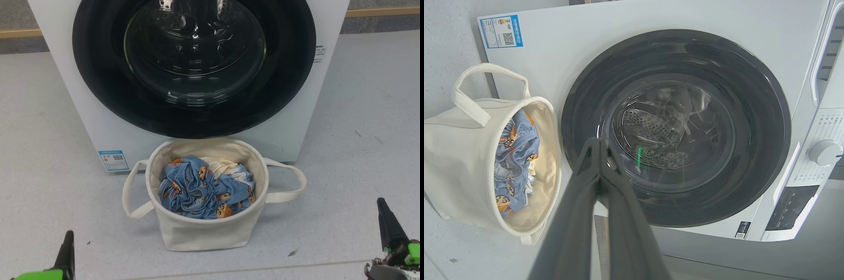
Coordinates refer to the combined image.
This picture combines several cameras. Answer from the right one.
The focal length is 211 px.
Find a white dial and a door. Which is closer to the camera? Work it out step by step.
White dial: at (825, 152), depth ≈ 41.9 cm
Door: at (675, 126), depth ≈ 50.9 cm
Compare the depths: 41.9 < 50.9
Closer: white dial
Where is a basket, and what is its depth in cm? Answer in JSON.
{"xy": [444, 163], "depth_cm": 32.9}
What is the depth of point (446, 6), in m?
0.42
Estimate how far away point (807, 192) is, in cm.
49.1
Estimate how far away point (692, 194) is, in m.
0.53
